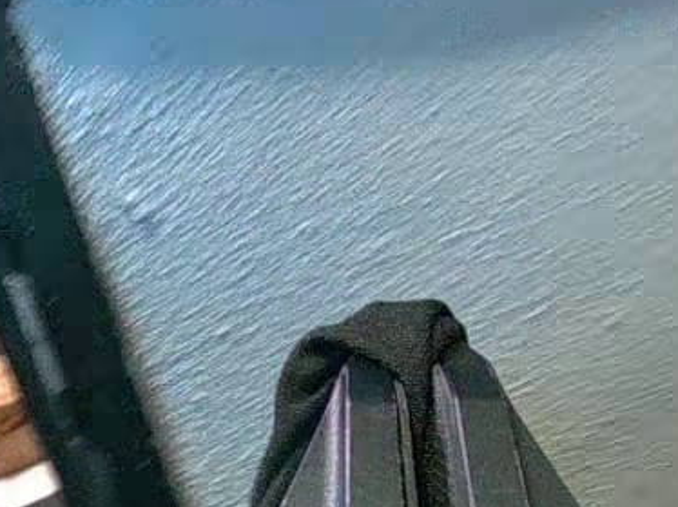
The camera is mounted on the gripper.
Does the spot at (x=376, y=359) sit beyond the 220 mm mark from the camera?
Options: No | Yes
No
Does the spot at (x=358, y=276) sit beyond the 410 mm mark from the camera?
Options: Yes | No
No
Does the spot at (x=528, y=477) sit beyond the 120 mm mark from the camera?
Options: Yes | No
No
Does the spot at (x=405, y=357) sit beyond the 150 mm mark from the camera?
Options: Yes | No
No
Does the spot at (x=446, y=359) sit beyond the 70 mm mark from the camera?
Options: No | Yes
Yes
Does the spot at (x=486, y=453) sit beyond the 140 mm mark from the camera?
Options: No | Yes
No
